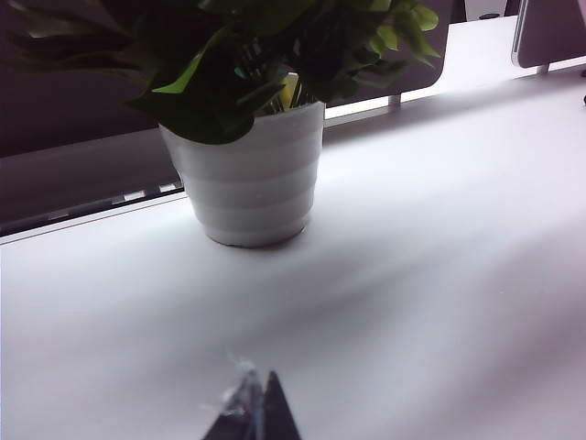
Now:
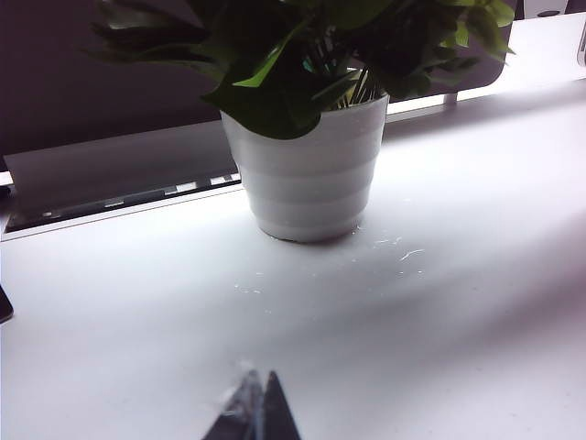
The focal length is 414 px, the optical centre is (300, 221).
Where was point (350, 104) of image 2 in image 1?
[287, 108]
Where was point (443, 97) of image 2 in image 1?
[387, 99]
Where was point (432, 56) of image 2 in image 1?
[353, 60]
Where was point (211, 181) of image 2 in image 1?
[161, 189]
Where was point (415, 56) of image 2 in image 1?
[338, 60]
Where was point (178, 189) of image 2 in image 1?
[125, 198]
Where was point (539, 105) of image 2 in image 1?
[477, 104]
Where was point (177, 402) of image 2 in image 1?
[118, 418]
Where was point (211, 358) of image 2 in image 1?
[155, 370]
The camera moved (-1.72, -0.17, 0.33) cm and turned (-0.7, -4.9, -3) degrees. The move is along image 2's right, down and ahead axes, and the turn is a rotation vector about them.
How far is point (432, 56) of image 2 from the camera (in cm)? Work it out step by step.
Match in image 1: (353, 60)
Lens distortion: small
Corrected for the turn = (353, 60) rotated by (0.7, 4.9, 3) degrees = (399, 56)
Shift in x = 399 - 432 = -33 px
Pixels from centre = 399 - 300 = 99 px
Depth = (focal length * move right - pixels from centre * move ahead) / shift = (414 * (-1.72) - 99 * 0.33) / (-33) = (-712.08 - 32.67) / (-33) = -744.75 / (-33) = 22.6 cm
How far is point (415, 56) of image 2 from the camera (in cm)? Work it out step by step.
Match in image 1: (338, 60)
Lens distortion: small
Corrected for the turn = (338, 60) rotated by (0.7, 4.9, 3) degrees = (383, 55)
Shift in x = 383 - 415 = -32 px
Pixels from centre = 383 - 300 = 83 px
Depth = (focal length * move right - pixels from centre * move ahead) / shift = (414 * (-1.72) - 83 * 0.33) / (-32) = (-712.08 - 27.39) / (-32) = -739.47 / (-32) = 23.1 cm
